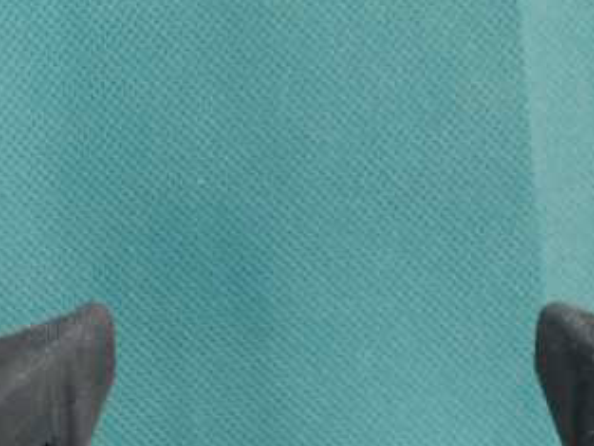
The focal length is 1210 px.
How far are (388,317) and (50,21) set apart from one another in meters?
0.08

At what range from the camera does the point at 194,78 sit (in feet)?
0.70

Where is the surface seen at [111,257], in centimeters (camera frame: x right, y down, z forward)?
(-3.3, 0.6, 21.3)

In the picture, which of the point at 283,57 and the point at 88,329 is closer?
the point at 88,329

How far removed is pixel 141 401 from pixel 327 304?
0.122 feet

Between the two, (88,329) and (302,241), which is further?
(302,241)

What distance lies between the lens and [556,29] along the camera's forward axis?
8.46 inches

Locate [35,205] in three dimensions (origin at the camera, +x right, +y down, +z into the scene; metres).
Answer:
(-0.046, -0.003, 0.213)

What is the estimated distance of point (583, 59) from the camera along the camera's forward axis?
21.5 centimetres

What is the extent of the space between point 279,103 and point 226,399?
53 millimetres

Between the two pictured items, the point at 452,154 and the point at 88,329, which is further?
the point at 452,154

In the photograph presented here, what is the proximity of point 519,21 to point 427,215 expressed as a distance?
38mm

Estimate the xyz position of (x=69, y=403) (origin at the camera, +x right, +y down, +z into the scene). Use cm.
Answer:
(-2.8, 2.2, 14.8)

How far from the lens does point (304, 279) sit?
0.700ft

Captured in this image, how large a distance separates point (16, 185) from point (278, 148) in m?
0.05

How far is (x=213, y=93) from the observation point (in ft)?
0.70

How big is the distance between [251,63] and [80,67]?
30mm

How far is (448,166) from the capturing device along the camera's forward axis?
21.4 centimetres

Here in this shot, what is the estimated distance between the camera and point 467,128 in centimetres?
21.4

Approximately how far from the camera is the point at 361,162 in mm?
214

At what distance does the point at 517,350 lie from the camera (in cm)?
21.4
